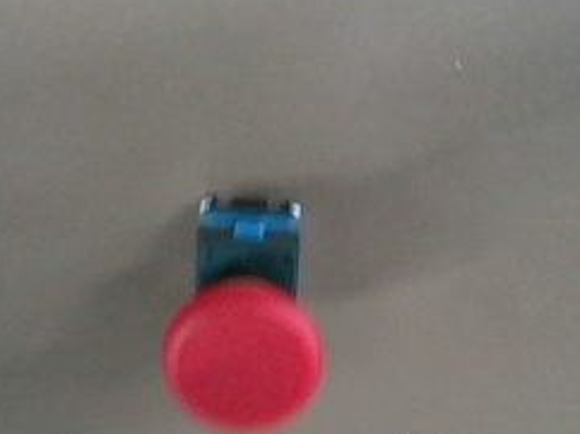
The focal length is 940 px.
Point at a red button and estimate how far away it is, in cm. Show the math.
Pixel: (241, 345)
Edges: (188, 302), (299, 413)
Size in the image = √((299 − 188)² + (413 − 302)²) = 157 px
Real size ≈ 3.8 cm
Depth = focal length × real size / size in the image = 940 × 3.8 / 157 = 22.8 cm
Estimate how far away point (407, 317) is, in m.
0.297
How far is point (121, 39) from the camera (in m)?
0.281
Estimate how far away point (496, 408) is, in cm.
30.2
